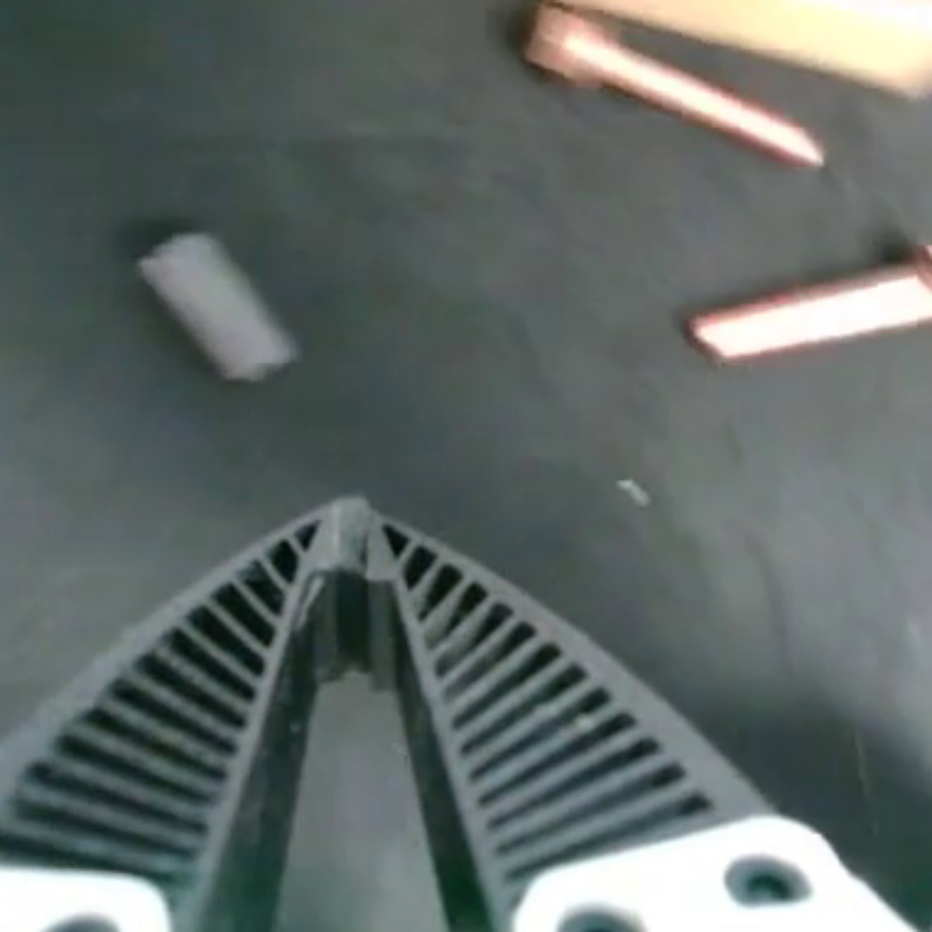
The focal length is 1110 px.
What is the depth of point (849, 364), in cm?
29.4
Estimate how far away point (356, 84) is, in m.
0.280
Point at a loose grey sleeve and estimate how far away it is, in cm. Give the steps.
Pixel: (214, 302)
Endpoints: (167, 241), (268, 376)
Size in the image = √((268 − 167)² + (376 − 241)²) = 169 px
Actual size ≈ 4.0 cm
Depth = focal length × actual size / size in the image = 1110 × 4.0 / 169 = 26.3 cm
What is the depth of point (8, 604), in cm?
26.7
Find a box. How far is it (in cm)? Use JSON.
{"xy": [683, 8], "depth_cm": 28.5}
